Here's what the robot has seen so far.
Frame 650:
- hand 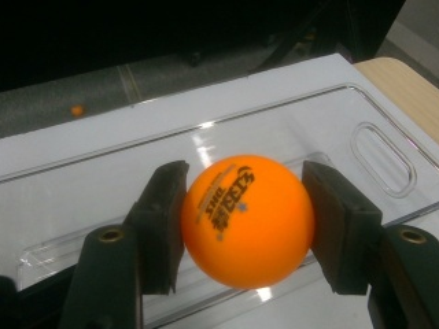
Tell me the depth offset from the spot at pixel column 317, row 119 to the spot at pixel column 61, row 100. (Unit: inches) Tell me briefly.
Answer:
My estimate is 37 inches.
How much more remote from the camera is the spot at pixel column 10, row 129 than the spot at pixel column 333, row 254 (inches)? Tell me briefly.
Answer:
About 40 inches further away.
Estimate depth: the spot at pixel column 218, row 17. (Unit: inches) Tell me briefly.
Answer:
The spot at pixel column 218, row 17 sits about 47 inches away.
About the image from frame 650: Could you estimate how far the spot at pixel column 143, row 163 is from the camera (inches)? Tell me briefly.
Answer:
Looks like 10 inches.
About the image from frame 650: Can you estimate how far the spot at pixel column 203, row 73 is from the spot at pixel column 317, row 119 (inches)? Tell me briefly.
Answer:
About 46 inches.
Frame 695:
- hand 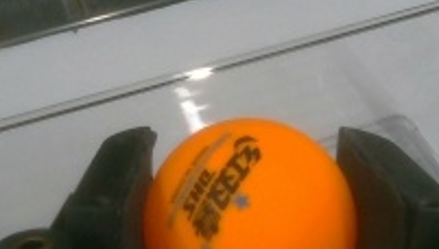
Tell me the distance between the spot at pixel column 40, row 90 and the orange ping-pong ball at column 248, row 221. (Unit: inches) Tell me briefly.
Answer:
~8 inches
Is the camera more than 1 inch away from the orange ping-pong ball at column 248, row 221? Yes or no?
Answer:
Yes.
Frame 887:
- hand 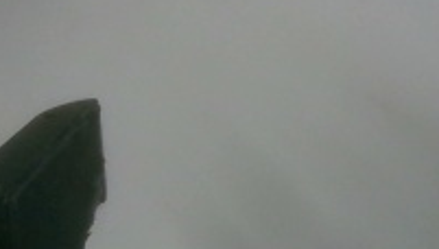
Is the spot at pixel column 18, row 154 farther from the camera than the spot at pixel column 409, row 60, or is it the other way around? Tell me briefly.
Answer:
Farther: the spot at pixel column 409, row 60
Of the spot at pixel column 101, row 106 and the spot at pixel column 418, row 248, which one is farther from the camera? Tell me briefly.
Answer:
The spot at pixel column 101, row 106 is further away.
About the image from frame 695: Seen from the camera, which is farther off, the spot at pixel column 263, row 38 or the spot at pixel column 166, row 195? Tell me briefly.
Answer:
The spot at pixel column 263, row 38, by depth.
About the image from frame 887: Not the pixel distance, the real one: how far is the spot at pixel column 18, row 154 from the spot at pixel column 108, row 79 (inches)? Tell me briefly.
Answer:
7 inches or so.
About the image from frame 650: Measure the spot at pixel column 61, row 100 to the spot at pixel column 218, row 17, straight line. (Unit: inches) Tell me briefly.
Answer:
Estimated: 28 inches.
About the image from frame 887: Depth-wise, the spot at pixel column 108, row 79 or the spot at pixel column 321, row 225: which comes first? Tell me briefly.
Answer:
The spot at pixel column 321, row 225 is closer.
